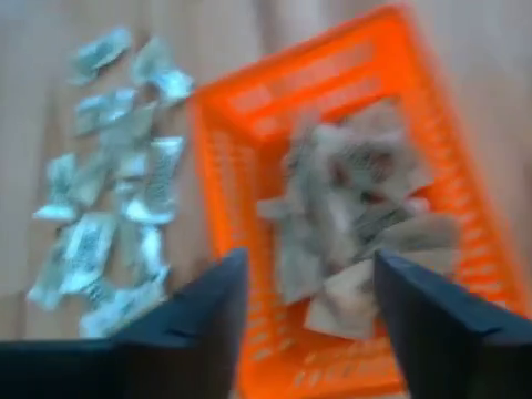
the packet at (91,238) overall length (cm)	5.6
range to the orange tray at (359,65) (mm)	183
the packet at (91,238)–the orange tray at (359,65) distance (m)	0.213
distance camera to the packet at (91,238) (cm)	25.6
